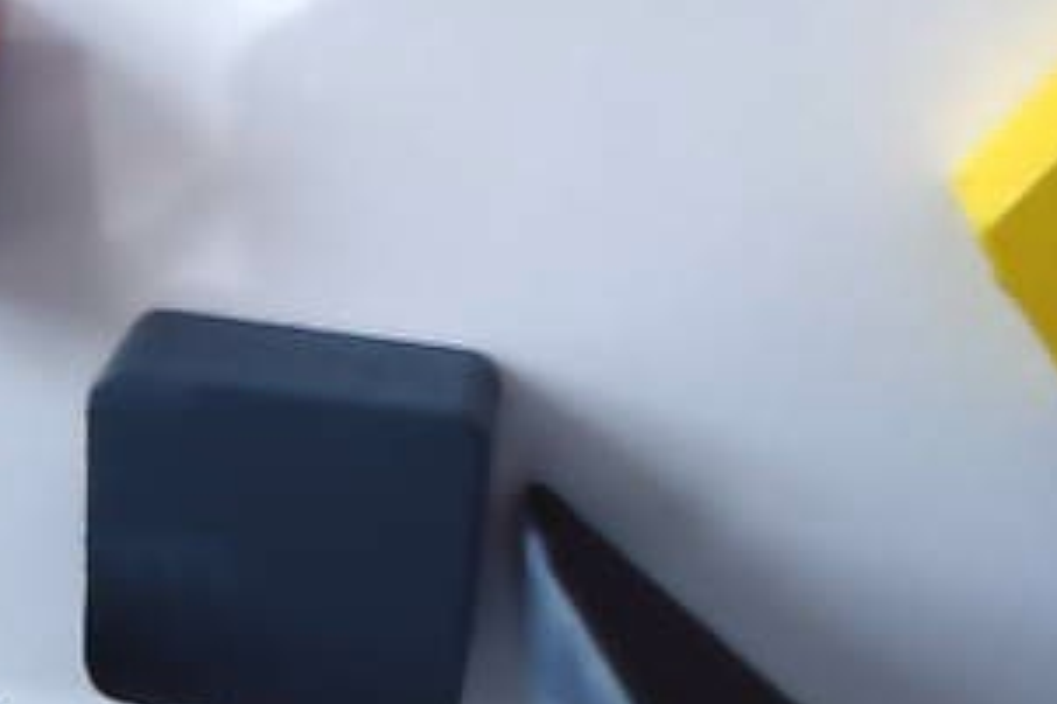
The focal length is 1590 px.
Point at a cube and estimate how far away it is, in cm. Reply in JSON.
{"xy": [288, 478], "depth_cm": 11.8}
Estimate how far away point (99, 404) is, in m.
0.119
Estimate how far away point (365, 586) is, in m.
0.120
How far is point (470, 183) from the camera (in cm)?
12.5
